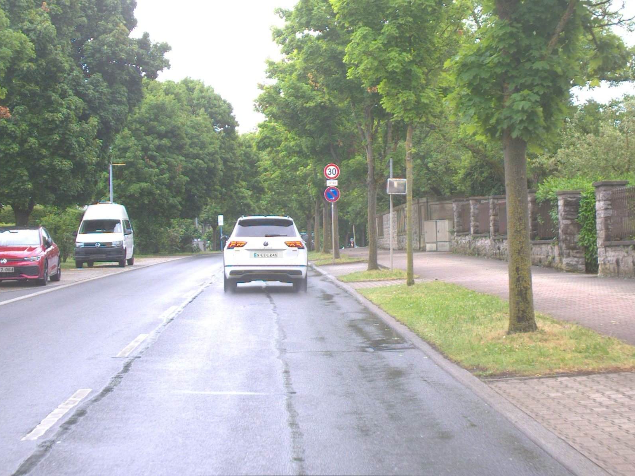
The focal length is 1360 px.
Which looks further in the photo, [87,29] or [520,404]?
[87,29]

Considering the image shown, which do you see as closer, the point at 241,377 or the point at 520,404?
the point at 520,404

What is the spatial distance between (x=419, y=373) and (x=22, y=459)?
5.55 metres

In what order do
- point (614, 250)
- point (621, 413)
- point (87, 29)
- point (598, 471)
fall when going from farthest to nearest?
point (87, 29) → point (614, 250) → point (621, 413) → point (598, 471)

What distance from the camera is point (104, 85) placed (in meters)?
51.3

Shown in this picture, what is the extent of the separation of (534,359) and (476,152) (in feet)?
144

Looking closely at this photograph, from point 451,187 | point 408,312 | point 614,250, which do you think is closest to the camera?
point 408,312

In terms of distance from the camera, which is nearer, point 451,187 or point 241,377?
point 241,377

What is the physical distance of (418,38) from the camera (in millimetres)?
26413

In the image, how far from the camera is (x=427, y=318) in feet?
60.5

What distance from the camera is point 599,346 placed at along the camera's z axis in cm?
1334

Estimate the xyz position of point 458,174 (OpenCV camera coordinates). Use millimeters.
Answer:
(6359, -2818, 61128)

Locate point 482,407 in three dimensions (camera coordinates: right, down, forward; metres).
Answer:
(1.29, 1.32, 10.63)

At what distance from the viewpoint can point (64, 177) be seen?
150 ft

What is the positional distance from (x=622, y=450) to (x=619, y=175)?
1044 inches

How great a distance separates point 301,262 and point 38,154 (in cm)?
1854

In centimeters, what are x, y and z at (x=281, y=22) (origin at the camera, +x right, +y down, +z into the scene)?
(-96, -576, 3650)

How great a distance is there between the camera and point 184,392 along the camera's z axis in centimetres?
1155

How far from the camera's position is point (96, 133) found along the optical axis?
45028 millimetres

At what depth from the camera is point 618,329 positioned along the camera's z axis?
15611 mm

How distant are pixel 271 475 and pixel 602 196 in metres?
26.1

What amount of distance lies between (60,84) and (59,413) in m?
35.7

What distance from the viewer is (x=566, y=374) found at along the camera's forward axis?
12131mm
